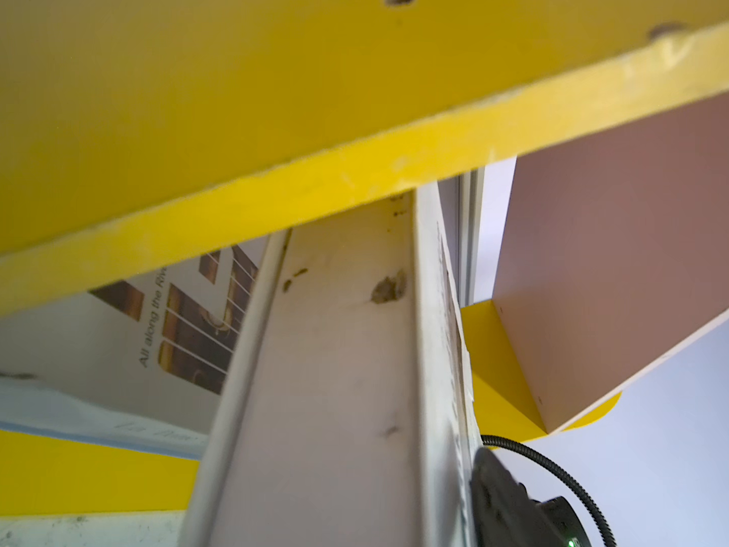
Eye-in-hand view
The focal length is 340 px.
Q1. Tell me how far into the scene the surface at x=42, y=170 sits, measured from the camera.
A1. Approximately 2.6 inches

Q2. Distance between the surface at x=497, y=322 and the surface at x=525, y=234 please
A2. Approximately 8.5 inches

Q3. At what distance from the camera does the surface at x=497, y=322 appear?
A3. Approximately 21.1 inches

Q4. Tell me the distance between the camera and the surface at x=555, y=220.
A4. Approximately 11.2 inches

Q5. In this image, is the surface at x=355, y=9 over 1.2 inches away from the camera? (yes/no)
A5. Yes

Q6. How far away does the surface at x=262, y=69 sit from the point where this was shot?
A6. Approximately 2.6 inches

